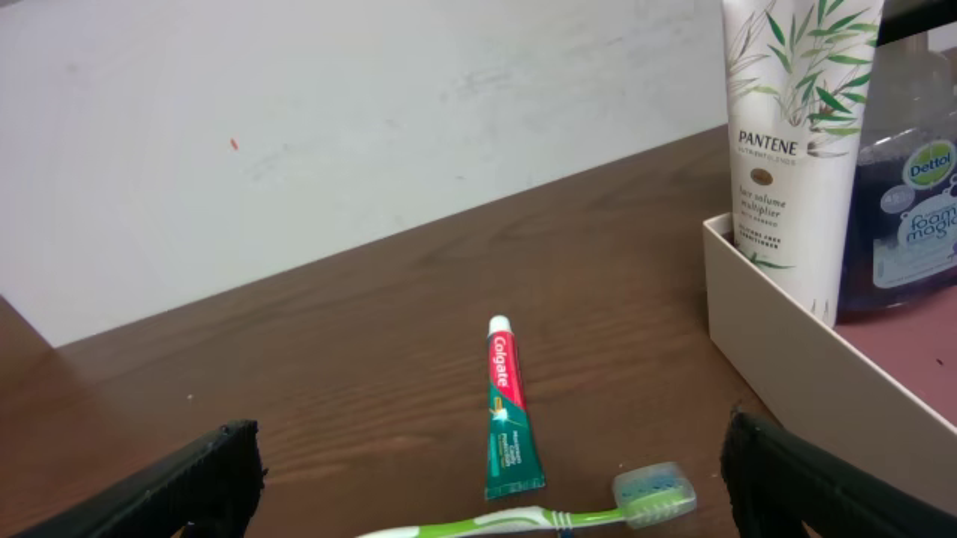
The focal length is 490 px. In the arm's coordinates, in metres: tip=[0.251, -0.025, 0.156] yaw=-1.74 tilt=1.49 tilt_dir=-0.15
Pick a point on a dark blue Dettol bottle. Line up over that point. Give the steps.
Dark blue Dettol bottle: pixel (905, 195)
Going straight down, the gripper lands: below the picture
Gap right in the picture ≈ 0.199 m
Gap up in the picture ≈ 0.159 m
Picture right, in the arm's axes = (cos(yaw), sin(yaw)) = (cos(-1.74), sin(-1.74)) = (-0.168, -0.986)
Picture up, in the arm's axes = (-sin(yaw), cos(yaw)) = (0.986, -0.168)
Move = gap right × picture right + gap up × picture up = 0.199 × (-0.168, -0.986) + 0.159 × (0.986, -0.168) = (0.123, -0.223) m
New position = tip + move = (0.251, -0.025) + (0.123, -0.223) = (0.374, -0.248) m
Length of the move = √(0.123² + (-0.223)²) = 0.255 m
Lined up before the move (within 0.02 m)? 0.255 ≥ 0.02, so no
